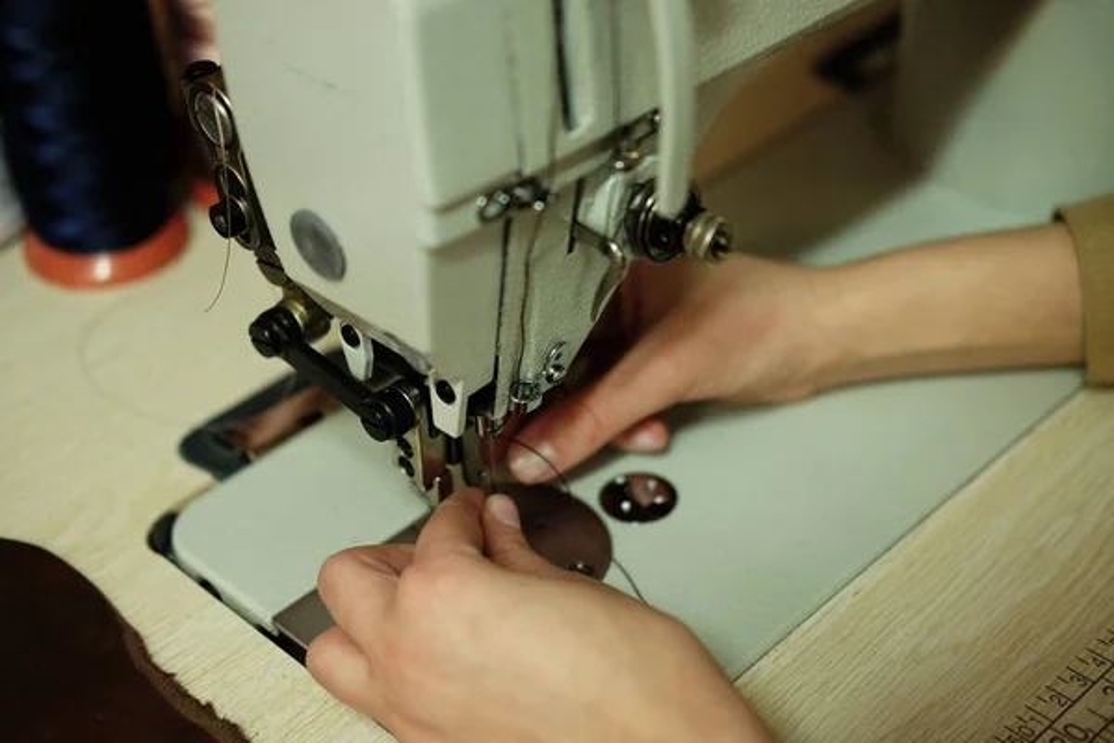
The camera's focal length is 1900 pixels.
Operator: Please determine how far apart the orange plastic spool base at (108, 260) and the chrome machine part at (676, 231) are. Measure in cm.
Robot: 39.0 cm.
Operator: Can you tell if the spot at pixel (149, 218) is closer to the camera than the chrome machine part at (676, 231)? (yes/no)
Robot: No.
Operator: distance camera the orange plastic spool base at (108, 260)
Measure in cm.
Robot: 96.9 cm.
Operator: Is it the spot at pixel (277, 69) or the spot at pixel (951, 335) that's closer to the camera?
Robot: The spot at pixel (277, 69).
